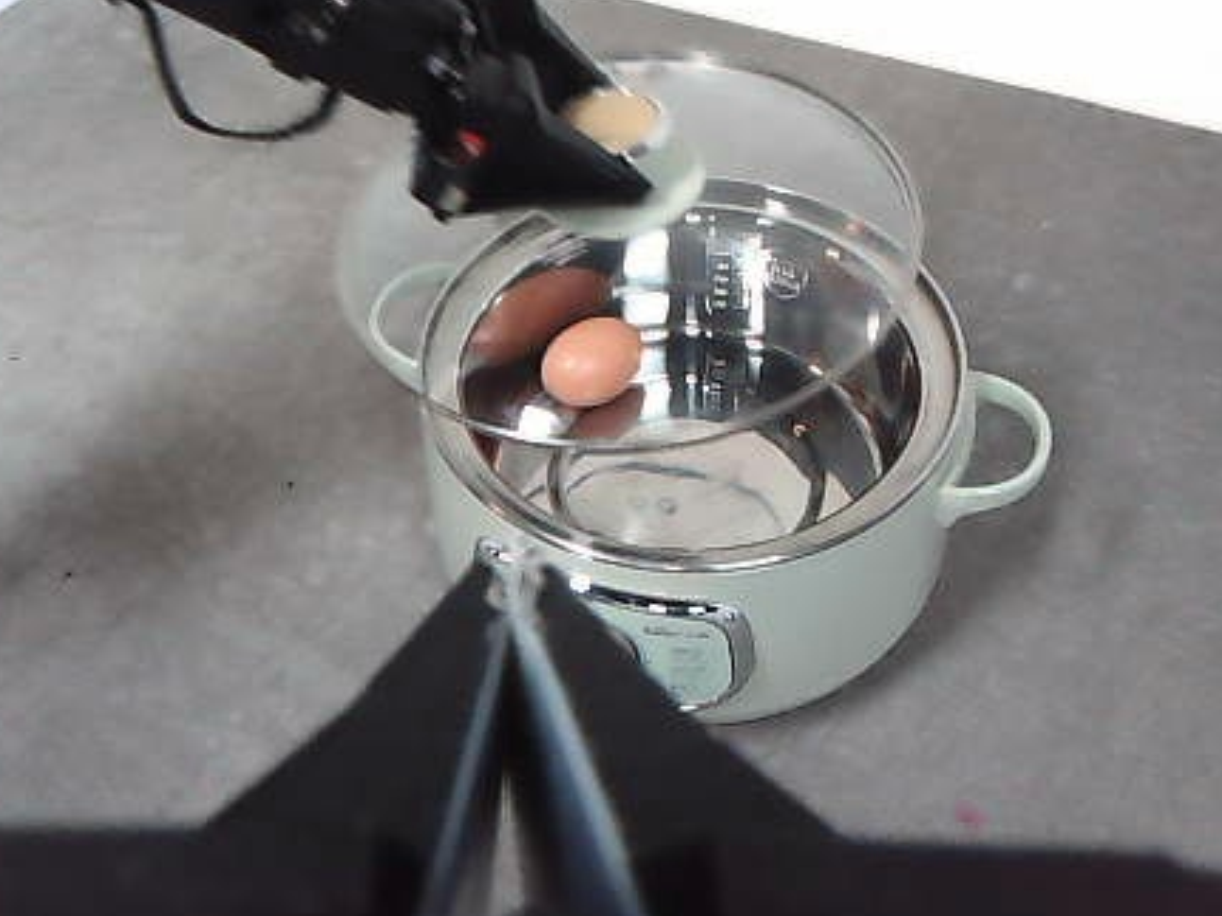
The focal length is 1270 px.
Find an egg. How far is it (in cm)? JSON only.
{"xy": [588, 361], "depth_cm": 63.1}
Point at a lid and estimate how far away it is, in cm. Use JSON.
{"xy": [758, 273], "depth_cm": 62.0}
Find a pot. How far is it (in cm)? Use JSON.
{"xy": [843, 574], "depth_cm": 50.0}
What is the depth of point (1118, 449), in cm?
66.2
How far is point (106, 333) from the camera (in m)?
0.791
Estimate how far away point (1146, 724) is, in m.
0.558
